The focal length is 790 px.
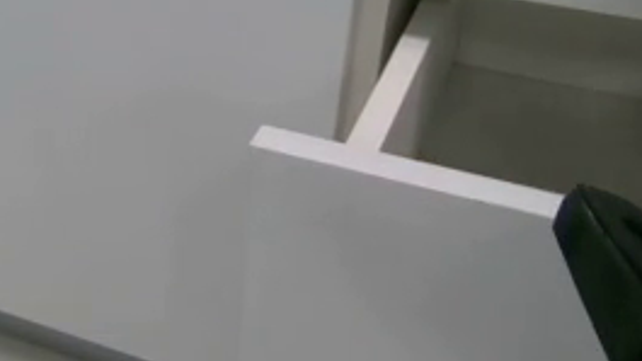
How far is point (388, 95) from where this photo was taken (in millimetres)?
450

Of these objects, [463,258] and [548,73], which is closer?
[463,258]

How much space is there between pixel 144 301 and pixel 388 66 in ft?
1.08

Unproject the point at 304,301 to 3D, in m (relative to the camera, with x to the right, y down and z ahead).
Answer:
(-0.009, 0.057, 0.370)

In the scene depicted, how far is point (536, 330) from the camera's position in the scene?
1.125 ft

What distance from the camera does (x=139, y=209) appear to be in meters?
0.62

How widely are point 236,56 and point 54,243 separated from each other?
26.4 centimetres

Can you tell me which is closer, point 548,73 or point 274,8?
point 274,8

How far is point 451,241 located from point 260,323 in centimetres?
11.1

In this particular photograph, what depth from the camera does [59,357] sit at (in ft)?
2.66

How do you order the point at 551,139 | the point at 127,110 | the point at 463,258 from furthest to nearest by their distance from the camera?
the point at 551,139 > the point at 127,110 > the point at 463,258

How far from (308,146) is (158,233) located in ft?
1.08

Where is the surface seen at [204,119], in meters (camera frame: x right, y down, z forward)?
(-0.085, -0.043, 0.564)

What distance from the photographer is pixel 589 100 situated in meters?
0.68

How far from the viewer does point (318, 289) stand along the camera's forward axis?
1.194 ft

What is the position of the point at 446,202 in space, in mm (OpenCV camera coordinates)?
(48, 9, 319)

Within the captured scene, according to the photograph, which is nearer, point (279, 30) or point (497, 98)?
point (279, 30)

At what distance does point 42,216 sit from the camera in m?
0.66

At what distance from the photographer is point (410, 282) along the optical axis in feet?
1.14

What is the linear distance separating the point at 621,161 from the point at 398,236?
363mm

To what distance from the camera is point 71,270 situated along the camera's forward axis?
2.242 feet

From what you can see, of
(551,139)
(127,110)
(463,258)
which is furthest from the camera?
(551,139)

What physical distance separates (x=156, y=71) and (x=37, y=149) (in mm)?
140
